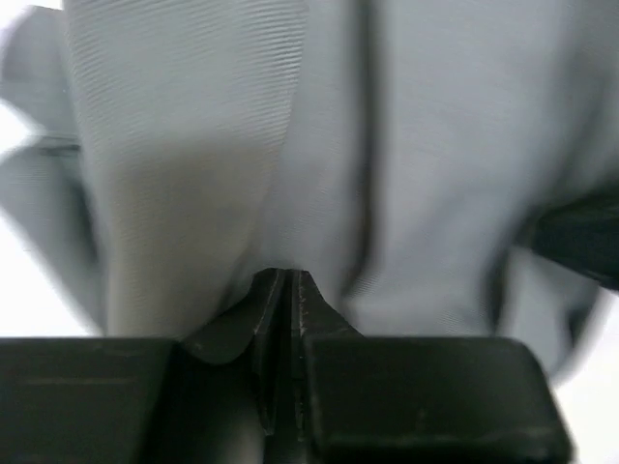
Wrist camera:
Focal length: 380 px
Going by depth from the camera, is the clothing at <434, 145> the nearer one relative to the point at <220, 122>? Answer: no
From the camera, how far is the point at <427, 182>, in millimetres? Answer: 154 millimetres
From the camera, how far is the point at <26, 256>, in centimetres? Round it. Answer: 14 centimetres
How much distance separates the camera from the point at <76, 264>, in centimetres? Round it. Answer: 14 centimetres
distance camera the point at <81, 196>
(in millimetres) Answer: 134 millimetres
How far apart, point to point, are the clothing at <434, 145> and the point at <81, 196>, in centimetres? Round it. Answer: 13 centimetres
